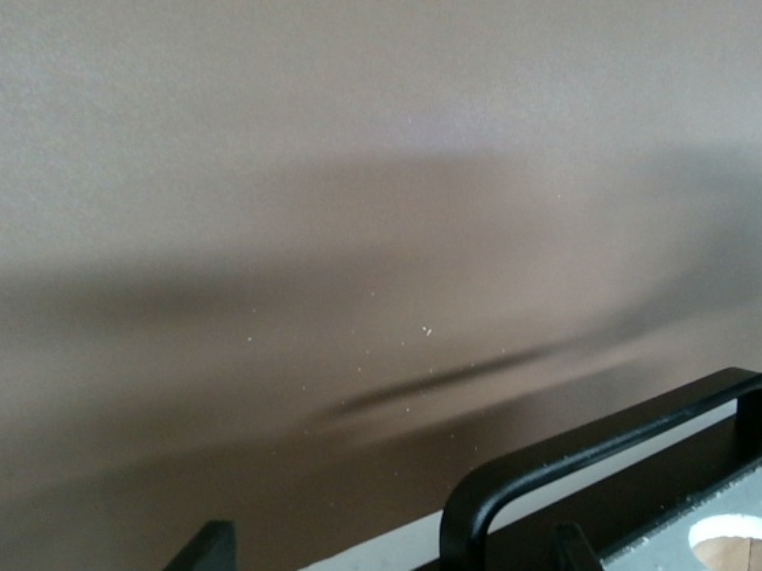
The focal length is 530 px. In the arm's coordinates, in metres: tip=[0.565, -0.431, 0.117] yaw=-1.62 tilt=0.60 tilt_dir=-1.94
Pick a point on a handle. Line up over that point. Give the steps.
Handle: pixel (514, 474)
Going straight down, the gripper lands at: (393, 533)
Gap right in the picture ≈ 0.027 m
Gap up in the picture ≈ 0.024 m
Picture right, in the arm's axes = (cos(yaw), sin(yaw)) = (cos(-1.62), sin(-1.62)) = (-0.049, -0.999)
Picture up, in the arm's axes = (-sin(yaw), cos(yaw)) = (0.999, -0.049)
Move = gap right * picture right + gap up * picture up = 0.027 * (-0.049, -0.999) + 0.024 * (0.999, -0.049) = (0.023, -0.028) m
Goal = tip + move = (0.565, -0.431) + (0.023, -0.028) = (0.588, -0.459) m
Distance to move = sqrt(0.023^2 + (-0.028)^2) = 0.036 m
Lined up already (within 0.02 m)? 0.036 >= 0.02, so no
